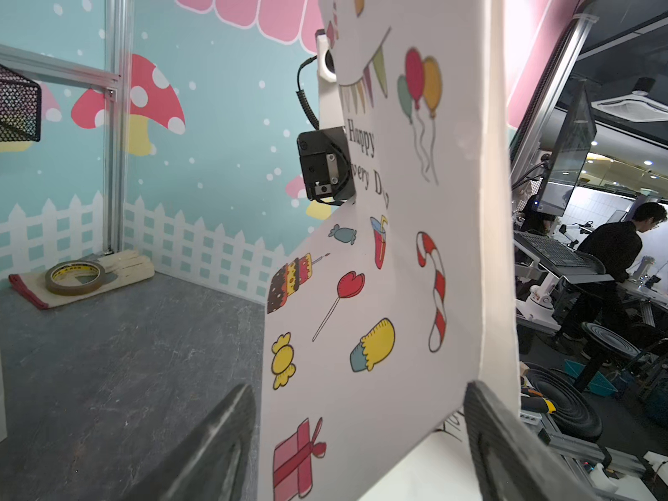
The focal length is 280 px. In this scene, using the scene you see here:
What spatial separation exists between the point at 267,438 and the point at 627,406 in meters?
3.109

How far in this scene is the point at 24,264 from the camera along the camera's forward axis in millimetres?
672

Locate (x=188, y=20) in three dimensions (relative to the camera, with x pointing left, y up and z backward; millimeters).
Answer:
(340, 511, -675)

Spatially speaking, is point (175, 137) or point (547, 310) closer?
point (175, 137)

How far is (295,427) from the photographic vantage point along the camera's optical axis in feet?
0.447

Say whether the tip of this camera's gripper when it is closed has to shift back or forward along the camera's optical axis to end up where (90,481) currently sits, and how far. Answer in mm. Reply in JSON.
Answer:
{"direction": "forward", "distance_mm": 298}

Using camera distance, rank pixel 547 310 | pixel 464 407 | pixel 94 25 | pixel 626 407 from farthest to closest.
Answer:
pixel 626 407 → pixel 547 310 → pixel 94 25 → pixel 464 407

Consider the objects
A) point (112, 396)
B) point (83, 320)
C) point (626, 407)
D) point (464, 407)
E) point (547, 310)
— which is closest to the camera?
point (464, 407)

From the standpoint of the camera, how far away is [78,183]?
2.392ft

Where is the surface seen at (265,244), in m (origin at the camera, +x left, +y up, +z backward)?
(0.195, 0.018, -0.834)

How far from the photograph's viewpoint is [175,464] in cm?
7.0

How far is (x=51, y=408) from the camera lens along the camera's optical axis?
45.7cm

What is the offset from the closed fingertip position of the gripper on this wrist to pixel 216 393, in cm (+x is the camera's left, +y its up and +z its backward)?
(22.2, -19.8, -44.7)

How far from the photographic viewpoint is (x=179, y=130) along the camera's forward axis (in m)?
0.759

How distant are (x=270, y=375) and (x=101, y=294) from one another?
707 mm

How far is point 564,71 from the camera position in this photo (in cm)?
56.6

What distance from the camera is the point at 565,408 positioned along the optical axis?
921 millimetres

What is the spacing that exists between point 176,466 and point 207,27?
0.852 meters

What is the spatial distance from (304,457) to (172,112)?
2.790 ft

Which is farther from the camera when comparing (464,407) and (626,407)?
(626,407)

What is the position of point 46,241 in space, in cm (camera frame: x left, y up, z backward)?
(66.3, 2.2, -70.2)

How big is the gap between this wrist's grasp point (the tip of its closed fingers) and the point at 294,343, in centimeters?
9.1

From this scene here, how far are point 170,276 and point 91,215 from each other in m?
0.246

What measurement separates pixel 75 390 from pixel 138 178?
0.529m

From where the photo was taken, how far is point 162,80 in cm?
72.7

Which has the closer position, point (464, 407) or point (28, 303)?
point (464, 407)

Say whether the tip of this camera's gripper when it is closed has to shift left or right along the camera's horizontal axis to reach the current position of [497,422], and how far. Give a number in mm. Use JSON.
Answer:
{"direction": "right", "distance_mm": 35}
